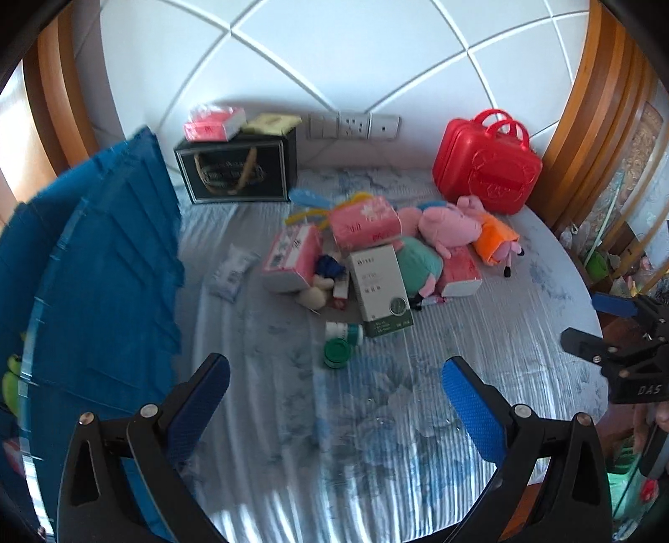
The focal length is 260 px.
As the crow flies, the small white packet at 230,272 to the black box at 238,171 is 243 mm.
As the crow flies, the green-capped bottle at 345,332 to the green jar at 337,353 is 41 mm.
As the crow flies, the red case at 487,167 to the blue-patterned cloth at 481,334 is 413 mm.
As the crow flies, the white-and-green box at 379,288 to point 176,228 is 355 mm.
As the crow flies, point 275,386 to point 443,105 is 807 mm.
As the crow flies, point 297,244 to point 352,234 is 97 mm.
